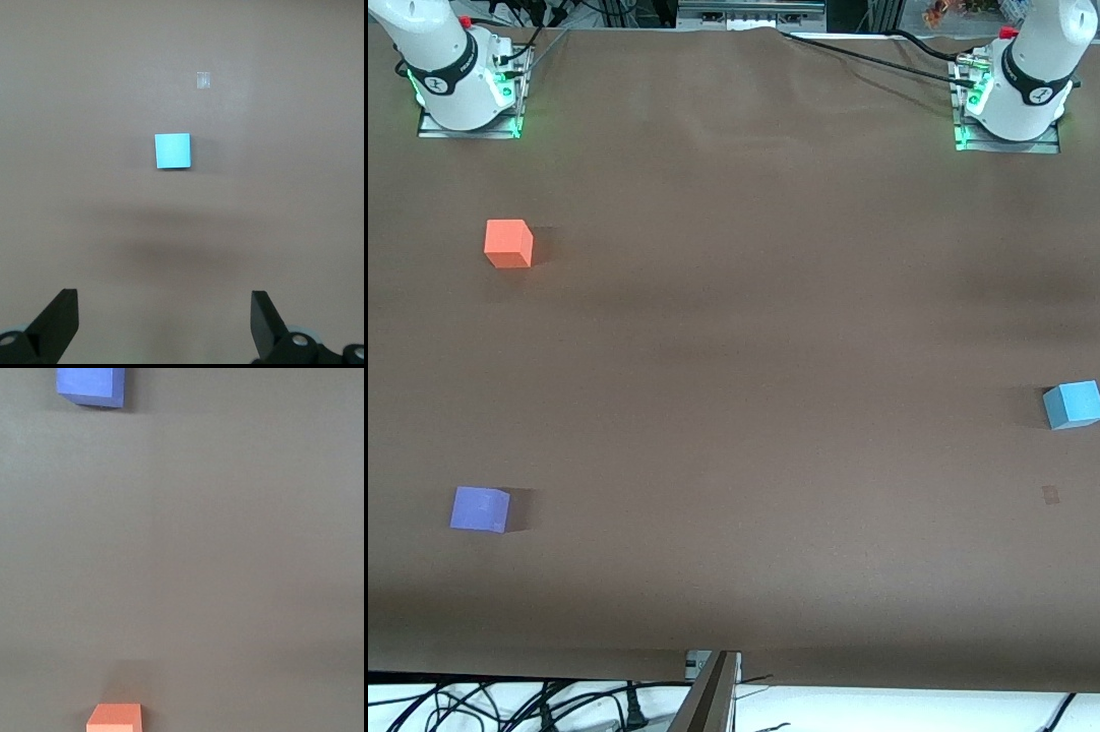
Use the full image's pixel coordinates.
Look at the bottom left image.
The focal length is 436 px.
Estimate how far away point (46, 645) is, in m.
0.590
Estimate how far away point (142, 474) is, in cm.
54.2
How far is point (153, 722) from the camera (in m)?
0.618
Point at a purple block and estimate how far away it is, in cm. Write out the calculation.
Position in the image: (89, 369)
Endpoints: (56, 369), (125, 371)
Span in pixels = sqrt((125 - 56)^2 + (371 - 369)^2) = 69 px
Real span: about 7.5 cm
Distance from the camera = focal length * real span / span in pixels = 436 * 7.5 / 69 = 47.4 cm
